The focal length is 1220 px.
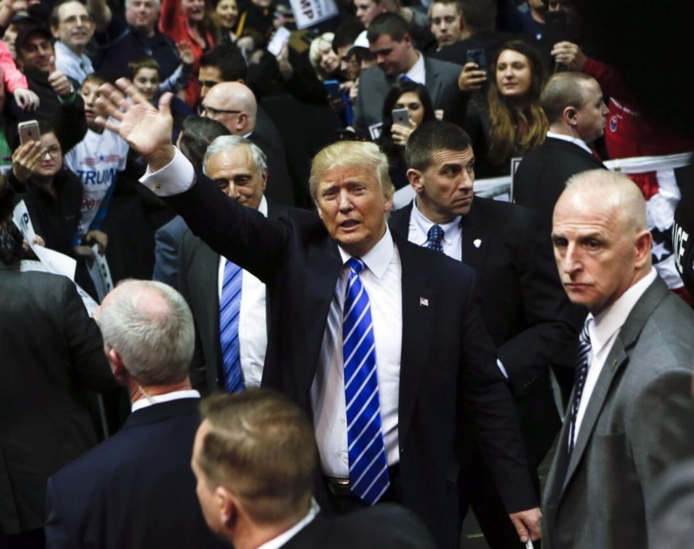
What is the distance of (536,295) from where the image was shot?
5.12 meters

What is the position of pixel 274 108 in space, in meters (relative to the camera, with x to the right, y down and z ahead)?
(-0.58, -1.33, 9.74)

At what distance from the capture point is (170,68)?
10328 millimetres

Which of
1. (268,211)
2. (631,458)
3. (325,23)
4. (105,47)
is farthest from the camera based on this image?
(325,23)

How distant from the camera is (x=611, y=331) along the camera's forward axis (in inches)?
131

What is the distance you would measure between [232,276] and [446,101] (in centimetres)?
323

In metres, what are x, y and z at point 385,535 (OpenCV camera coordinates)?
(0.08, 0.51, 2.39)

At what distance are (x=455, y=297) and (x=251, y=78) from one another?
20.3ft

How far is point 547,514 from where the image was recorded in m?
3.36

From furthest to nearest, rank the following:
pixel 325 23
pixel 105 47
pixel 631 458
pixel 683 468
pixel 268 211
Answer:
pixel 325 23
pixel 105 47
pixel 268 211
pixel 631 458
pixel 683 468

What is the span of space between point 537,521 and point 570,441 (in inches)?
41.6

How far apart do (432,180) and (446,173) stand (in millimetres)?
69

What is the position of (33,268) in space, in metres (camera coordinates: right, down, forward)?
(-1.32, -0.03, 5.11)

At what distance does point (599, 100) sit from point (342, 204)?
1847 mm

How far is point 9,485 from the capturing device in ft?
15.7

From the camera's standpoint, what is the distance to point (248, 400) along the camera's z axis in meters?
2.58

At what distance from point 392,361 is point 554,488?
0.93 m

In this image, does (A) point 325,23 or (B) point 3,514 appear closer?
(B) point 3,514

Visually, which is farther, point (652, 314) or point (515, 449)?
point (515, 449)

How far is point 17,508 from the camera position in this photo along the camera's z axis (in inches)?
189

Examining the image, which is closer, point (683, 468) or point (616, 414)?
point (683, 468)

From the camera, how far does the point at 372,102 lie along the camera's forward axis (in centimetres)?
833

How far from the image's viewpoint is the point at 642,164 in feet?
18.8
